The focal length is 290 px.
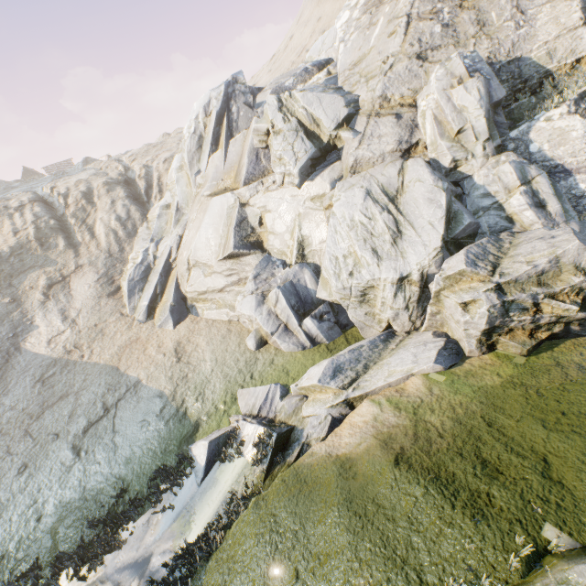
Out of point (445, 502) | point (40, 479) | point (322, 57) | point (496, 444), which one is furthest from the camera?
point (322, 57)

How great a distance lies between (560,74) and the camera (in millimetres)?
9898

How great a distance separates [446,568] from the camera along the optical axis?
428 centimetres

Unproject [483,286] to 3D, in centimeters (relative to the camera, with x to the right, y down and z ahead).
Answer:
(472, -17, 725)

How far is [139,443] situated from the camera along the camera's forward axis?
10.5m

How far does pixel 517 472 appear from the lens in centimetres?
495

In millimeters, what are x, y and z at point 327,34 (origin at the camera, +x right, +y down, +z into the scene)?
(2849, -21463, 24312)

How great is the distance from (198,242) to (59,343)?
9.81 meters

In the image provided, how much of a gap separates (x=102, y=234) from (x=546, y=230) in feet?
90.7

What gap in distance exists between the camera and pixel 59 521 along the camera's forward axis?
356 inches

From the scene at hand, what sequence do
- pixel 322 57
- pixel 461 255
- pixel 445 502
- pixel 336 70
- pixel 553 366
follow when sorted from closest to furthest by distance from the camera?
pixel 445 502, pixel 553 366, pixel 461 255, pixel 336 70, pixel 322 57

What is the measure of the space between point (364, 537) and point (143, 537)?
6331mm

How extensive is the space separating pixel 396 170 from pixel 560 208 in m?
5.40

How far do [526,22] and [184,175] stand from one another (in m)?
19.6

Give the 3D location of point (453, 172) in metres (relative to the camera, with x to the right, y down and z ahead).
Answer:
(5.93, -4.44, 10.81)

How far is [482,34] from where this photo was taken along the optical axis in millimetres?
11531

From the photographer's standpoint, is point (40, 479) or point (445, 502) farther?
point (40, 479)

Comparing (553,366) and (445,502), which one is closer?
(445,502)

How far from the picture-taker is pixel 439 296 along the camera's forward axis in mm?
8445

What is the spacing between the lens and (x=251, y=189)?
52.2 feet

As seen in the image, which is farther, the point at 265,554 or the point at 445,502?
the point at 265,554

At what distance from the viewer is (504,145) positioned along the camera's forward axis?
10.3 meters

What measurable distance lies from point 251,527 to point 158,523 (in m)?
3.48
